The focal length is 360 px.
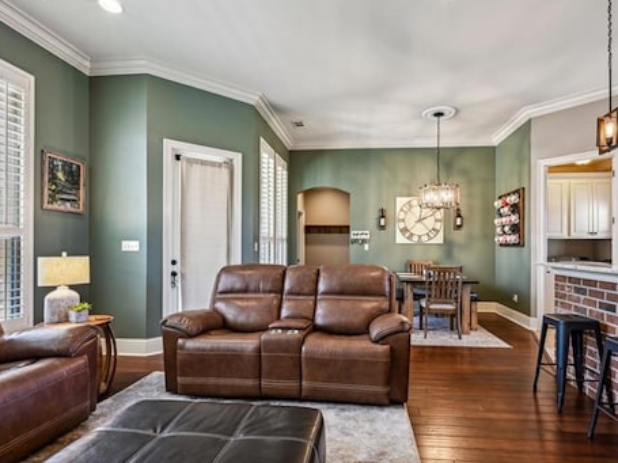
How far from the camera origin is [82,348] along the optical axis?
2.40 metres

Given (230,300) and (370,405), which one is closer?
(370,405)

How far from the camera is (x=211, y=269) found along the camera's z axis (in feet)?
14.7

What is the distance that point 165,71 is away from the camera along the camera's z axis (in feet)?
13.6

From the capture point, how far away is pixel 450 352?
393 centimetres

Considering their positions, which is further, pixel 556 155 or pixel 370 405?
pixel 556 155

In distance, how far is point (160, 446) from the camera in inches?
54.8

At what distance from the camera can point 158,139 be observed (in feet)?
13.6

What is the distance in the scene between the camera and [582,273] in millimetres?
2767

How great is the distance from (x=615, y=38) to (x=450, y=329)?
12.2 feet

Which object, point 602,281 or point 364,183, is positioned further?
point 364,183

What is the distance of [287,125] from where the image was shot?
607 cm

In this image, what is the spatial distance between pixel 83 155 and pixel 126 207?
70 centimetres

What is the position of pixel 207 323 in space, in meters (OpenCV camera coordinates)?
(-0.84, 0.78, 3.07)

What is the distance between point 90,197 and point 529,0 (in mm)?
4571

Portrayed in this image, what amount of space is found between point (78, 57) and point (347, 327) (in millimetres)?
3890

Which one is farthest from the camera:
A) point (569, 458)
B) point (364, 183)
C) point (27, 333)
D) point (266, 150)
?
point (364, 183)

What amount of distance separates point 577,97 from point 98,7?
17.6ft

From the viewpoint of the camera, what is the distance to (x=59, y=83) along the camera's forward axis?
381cm

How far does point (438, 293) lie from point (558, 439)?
8.33 feet

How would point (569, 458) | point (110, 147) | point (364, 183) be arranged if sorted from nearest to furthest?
1. point (569, 458)
2. point (110, 147)
3. point (364, 183)

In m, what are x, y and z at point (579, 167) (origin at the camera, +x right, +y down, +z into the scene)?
(4.78, -1.12, 6.05)

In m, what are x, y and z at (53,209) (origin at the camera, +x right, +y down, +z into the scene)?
(-2.44, -0.20, 3.67)
